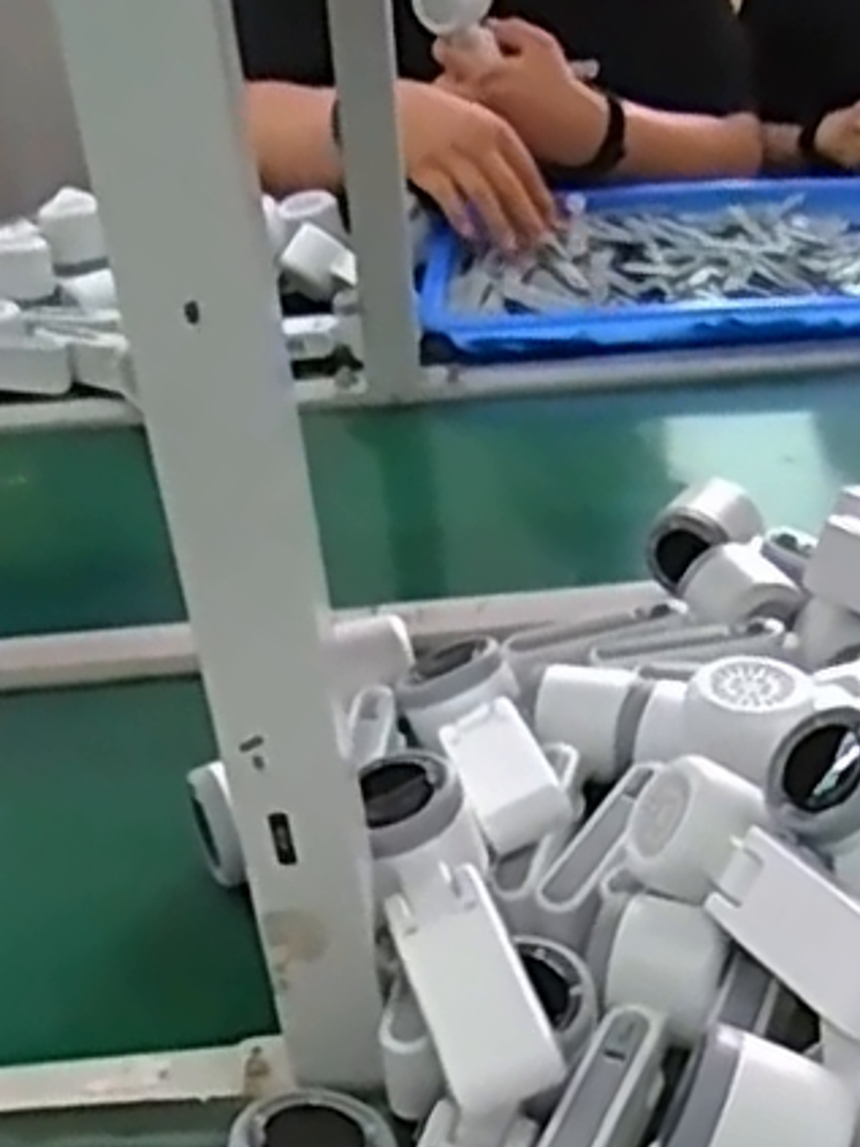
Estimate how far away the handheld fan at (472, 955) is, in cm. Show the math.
Edge pixels: (446, 759), (475, 1110)
Real size ≈ 13.6 cm
Size in the image = sqrt((475 - 446)^2 + (1110 - 759)^2) = 352 px
Focal length ≈ 1540 px
Distance = focal length * real size / size in the image = 1540 * 13.6 / 352 = 59.5 cm
